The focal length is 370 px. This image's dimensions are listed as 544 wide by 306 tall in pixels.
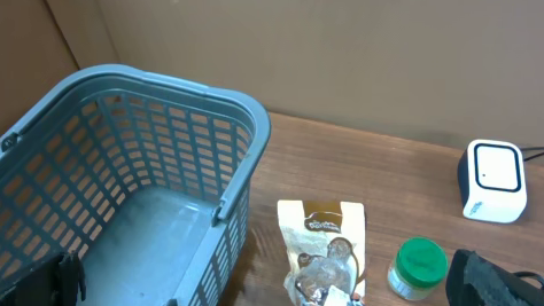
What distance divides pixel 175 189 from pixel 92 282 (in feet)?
0.635

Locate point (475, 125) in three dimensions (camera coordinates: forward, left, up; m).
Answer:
(0.735, -0.399, 0.054)

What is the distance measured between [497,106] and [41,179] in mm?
759

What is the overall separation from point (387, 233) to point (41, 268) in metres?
0.633

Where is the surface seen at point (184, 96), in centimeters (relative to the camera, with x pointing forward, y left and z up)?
(49.1, 11.7, 7.5)

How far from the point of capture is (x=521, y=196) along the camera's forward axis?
62.1 centimetres

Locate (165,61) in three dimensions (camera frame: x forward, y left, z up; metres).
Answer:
(0.830, 0.241, 0.208)

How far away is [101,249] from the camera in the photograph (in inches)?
23.78

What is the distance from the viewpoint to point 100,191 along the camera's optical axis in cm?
60.8

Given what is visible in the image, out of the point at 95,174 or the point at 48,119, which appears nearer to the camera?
the point at 48,119

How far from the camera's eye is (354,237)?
0.636m

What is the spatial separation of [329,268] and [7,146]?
47.4 cm

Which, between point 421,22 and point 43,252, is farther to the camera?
point 421,22

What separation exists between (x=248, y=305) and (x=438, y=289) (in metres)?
0.297

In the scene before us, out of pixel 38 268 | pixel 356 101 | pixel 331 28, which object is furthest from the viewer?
pixel 356 101

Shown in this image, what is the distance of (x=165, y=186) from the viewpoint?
2.185ft

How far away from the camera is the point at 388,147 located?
2.545 ft

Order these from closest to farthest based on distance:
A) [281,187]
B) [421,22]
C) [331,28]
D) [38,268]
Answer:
[38,268] < [421,22] < [331,28] < [281,187]

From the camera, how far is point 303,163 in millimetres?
754

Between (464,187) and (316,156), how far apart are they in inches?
10.79

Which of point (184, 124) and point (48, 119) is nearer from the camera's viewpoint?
point (48, 119)

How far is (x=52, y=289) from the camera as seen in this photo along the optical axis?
3.36 inches

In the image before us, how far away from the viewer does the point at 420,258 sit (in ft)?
1.751
